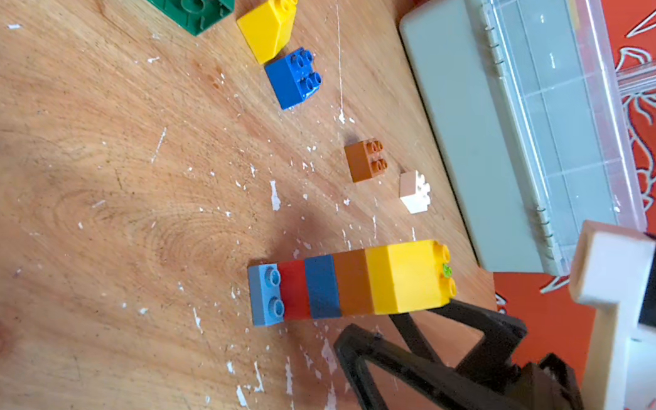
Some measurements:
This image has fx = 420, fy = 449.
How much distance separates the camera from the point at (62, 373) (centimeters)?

It's about 14.2 cm away.

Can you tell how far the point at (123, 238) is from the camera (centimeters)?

About 17.4 cm from the camera.

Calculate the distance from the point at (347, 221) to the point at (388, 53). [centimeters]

26.8 cm

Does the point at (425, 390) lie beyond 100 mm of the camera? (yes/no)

yes

